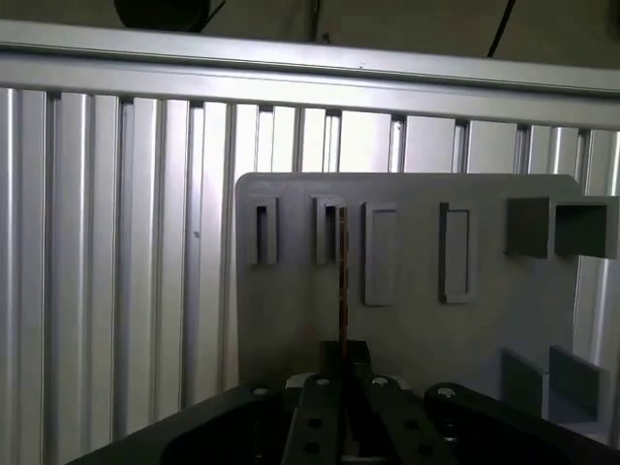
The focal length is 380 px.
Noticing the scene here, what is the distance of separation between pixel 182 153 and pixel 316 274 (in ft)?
0.340

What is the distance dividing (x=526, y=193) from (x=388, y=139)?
3.48 inches

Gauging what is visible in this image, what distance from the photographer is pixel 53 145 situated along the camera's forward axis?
0.217 meters

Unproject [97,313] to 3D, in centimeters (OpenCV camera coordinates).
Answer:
(-12.4, 4.5, 22.1)

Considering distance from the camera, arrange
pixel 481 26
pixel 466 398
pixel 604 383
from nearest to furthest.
pixel 466 398 < pixel 604 383 < pixel 481 26

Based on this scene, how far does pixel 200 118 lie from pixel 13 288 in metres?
0.145

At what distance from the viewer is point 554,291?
0.233 metres

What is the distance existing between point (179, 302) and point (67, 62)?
0.493 feet

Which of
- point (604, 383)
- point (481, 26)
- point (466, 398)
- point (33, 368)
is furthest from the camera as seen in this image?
point (481, 26)

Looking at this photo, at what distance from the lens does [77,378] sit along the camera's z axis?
0.731 ft

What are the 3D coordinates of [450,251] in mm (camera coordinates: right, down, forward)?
(81, 8, 220)

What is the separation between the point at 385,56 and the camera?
0.732ft

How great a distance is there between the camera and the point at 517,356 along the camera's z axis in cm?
22.3

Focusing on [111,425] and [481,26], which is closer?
[111,425]

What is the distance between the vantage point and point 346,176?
21.8 cm

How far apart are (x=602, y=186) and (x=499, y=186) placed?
0.238 feet

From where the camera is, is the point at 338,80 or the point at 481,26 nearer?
the point at 338,80

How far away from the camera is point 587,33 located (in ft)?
3.460

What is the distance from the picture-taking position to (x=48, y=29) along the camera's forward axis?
8.13 inches

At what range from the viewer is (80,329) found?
0.221 m

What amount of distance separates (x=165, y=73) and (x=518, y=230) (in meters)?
0.220

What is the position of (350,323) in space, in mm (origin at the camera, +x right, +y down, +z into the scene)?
(23, 50, 224)

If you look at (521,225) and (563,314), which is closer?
(521,225)
